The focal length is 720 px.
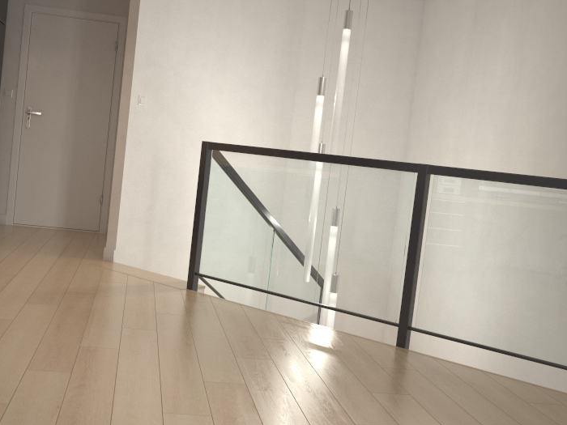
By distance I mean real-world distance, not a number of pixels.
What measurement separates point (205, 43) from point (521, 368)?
351cm

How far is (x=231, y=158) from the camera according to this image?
4.64 m

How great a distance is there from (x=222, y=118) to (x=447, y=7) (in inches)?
94.2

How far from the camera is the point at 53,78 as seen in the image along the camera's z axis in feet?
22.2

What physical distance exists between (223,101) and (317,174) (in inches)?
90.4

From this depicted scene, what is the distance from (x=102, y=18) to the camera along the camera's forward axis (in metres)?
6.80

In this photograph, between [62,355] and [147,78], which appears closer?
[62,355]

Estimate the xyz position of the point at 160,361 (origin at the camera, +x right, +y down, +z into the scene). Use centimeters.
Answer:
(-55, 66, 318)

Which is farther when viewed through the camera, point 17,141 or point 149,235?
point 17,141

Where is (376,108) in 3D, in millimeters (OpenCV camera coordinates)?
(946, -1065, 7427)

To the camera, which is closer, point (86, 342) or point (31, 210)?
point (86, 342)

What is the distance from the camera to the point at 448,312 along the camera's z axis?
3.85 metres

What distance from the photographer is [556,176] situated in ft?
15.9

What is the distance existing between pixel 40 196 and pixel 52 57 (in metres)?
1.35

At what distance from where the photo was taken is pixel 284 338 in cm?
385

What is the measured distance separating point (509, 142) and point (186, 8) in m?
2.73

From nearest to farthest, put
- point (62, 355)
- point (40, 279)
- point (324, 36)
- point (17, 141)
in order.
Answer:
1. point (62, 355)
2. point (40, 279)
3. point (17, 141)
4. point (324, 36)

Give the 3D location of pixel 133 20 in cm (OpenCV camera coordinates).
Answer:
(-114, -146, 538)

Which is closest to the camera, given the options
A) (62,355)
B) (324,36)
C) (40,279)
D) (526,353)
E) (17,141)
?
(62,355)

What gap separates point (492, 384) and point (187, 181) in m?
3.32

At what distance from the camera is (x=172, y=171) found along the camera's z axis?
232 inches

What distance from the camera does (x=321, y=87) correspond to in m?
5.50

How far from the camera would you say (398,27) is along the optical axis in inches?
291
